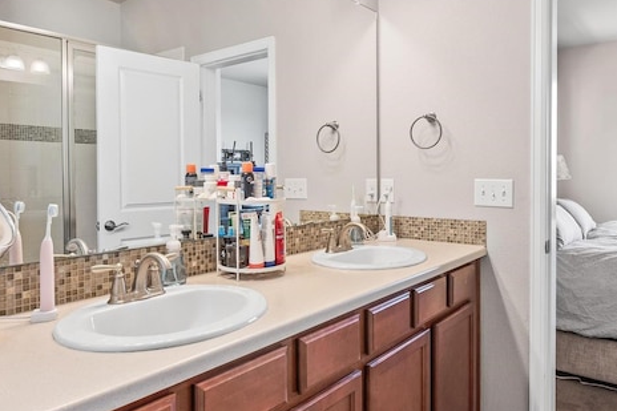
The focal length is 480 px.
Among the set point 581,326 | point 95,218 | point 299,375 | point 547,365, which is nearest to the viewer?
point 299,375

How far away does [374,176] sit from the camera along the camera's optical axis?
2.31m

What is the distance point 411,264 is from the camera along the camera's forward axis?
1.67 m

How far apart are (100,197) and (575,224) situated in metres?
3.22

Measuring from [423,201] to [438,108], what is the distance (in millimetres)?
424

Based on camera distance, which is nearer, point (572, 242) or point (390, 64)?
point (390, 64)

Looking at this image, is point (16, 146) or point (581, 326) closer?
point (16, 146)

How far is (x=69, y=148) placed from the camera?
1294 mm

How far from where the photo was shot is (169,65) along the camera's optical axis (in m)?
1.55

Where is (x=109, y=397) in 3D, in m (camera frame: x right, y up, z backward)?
(-0.30, -0.29, -0.76)

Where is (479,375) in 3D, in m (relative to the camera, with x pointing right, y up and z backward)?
(0.72, -0.71, -2.05)

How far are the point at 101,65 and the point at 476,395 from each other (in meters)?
1.88

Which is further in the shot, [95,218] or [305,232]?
[305,232]

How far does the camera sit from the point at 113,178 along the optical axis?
140 cm

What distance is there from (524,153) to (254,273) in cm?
117

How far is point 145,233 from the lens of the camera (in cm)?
145

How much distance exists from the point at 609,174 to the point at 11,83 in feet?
17.8

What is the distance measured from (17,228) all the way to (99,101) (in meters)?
0.41

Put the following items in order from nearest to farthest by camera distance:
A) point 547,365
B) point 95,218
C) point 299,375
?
point 299,375 → point 95,218 → point 547,365

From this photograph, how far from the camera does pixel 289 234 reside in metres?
1.92

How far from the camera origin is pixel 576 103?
5.10 meters

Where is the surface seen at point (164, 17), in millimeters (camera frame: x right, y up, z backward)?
(-461, 601, -1515)

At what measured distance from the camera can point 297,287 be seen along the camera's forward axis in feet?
4.52
